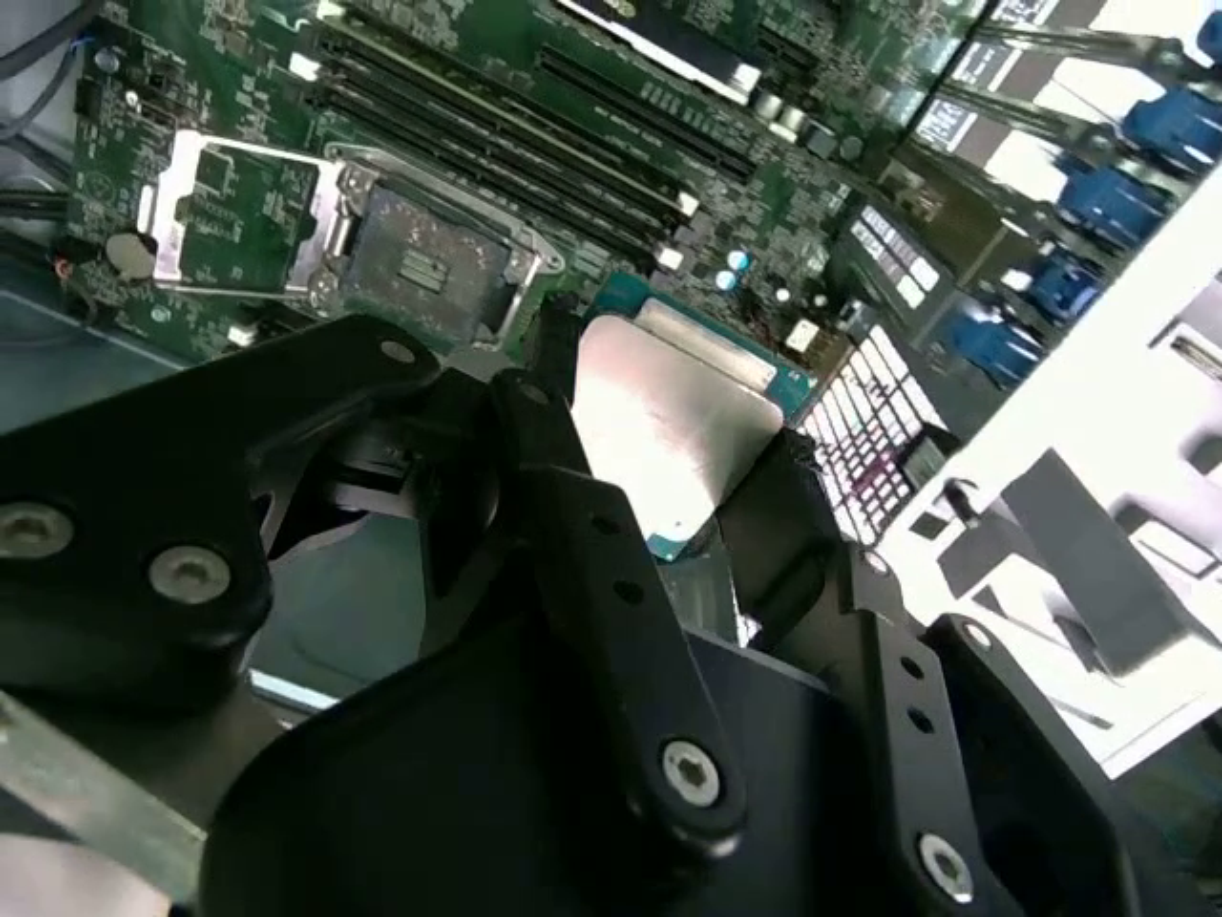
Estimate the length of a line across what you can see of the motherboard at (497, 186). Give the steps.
Physical span ≈ 31.8 cm
Opposite edges: (73, 186), (860, 186)
Apparent span = 860 − 73 = 787 px
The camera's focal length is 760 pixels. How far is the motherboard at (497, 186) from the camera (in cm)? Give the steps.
Depth = focal length × physical span ÷ apparent span = 760 × 31.8 ÷ 787 = 30.7 cm
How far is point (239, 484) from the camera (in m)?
0.073
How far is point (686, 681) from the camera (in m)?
0.070
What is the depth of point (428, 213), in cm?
30.4
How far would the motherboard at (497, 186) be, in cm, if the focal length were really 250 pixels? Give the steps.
Depth = focal length × physical span ÷ apparent span = 250 × 31.8 ÷ 787 = 10.1 cm
